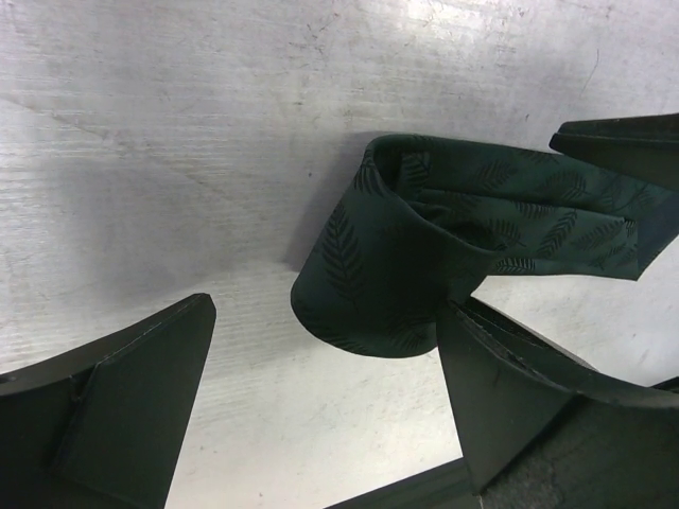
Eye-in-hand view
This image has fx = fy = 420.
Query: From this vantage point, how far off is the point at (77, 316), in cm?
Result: 14.9 cm
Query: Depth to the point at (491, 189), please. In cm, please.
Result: 19.5 cm
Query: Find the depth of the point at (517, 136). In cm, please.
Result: 19.2 cm
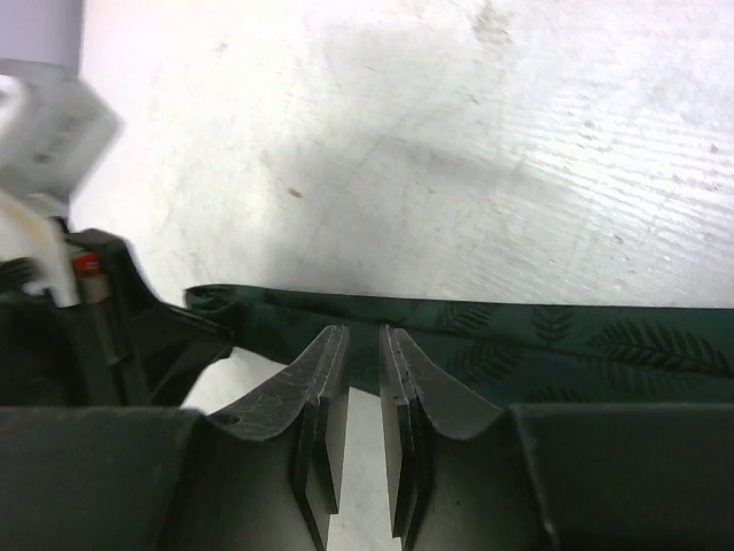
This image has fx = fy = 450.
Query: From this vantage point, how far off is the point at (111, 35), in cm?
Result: 41.7 cm
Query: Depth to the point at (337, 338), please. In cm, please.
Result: 12.9 cm
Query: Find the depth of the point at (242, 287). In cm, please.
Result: 29.0 cm
